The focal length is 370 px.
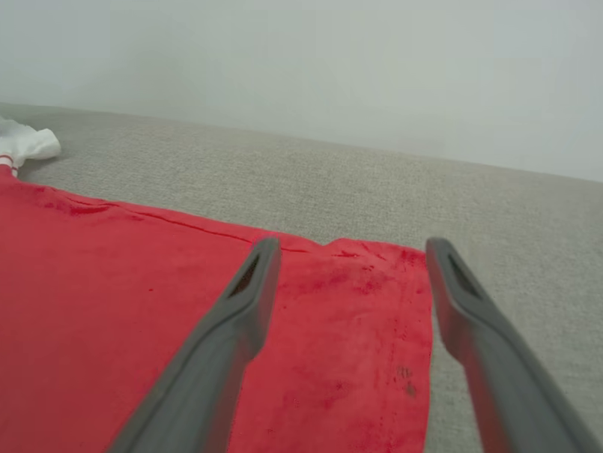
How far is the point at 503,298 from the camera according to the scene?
19.4 cm

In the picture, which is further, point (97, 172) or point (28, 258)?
point (97, 172)

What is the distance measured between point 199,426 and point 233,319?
0.023 metres

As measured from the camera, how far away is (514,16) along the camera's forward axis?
400 mm

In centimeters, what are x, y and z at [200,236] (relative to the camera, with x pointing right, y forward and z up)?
(-6.1, 23.3, -0.6)

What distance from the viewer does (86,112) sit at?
1.438ft

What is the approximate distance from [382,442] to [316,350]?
0.156ft

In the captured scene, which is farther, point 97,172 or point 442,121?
point 442,121

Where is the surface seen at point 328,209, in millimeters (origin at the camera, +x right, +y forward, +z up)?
(19, 259, 12)

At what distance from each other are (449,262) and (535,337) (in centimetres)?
12.5

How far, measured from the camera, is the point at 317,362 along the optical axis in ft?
0.540

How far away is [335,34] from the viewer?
1.535 ft

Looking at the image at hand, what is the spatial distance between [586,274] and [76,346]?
28.4 centimetres

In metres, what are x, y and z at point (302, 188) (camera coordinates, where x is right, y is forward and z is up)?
(0.001, 0.284, 0.029)

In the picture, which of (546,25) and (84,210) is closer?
(84,210)

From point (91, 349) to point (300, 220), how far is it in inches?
5.27

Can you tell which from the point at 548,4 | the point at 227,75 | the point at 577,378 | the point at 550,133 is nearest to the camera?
the point at 577,378

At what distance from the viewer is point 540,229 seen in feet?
0.805

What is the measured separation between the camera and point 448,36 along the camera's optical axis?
43.2 cm

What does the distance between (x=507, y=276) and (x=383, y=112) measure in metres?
0.354

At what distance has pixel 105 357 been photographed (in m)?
0.170

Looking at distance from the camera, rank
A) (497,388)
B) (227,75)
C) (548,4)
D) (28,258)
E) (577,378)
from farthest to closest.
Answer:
(227,75), (548,4), (28,258), (577,378), (497,388)

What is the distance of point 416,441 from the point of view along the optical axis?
0.139 meters
